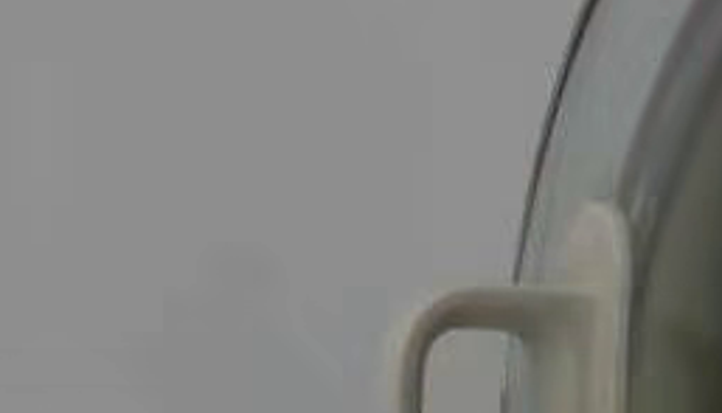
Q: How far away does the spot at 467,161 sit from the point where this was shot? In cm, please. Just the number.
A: 52.7
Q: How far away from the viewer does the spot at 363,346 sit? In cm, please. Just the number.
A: 49.8
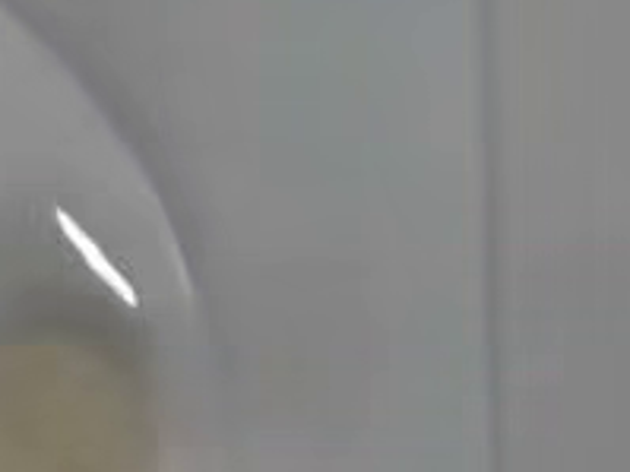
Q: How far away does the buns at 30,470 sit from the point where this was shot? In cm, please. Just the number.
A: 32.9
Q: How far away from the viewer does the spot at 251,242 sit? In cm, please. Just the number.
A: 41.3
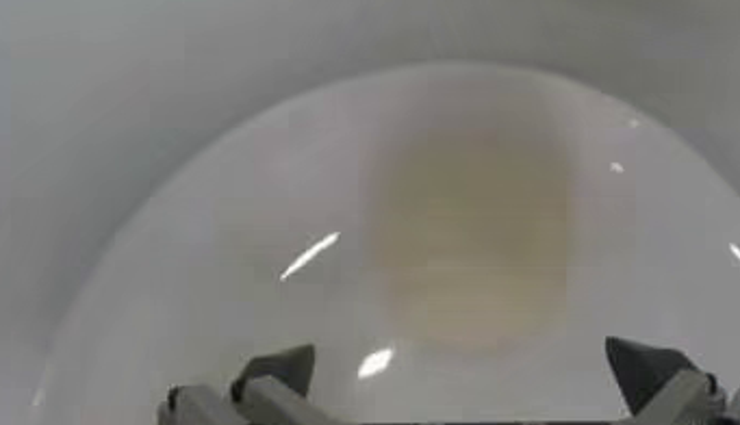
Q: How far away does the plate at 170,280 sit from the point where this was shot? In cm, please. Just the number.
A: 27.7
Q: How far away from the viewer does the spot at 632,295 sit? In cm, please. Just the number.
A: 30.3
